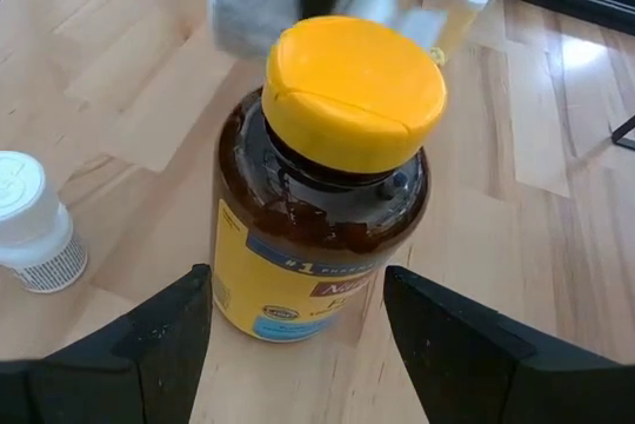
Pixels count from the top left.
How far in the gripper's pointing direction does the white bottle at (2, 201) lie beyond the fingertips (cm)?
3 centimeters
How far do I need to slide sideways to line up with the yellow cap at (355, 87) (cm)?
right: 1 centimeter
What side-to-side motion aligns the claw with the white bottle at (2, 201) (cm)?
left: 11 centimeters
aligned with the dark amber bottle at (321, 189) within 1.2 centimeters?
nope
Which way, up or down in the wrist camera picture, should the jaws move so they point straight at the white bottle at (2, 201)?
up
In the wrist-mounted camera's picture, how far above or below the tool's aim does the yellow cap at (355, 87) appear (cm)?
up: 5 centimeters
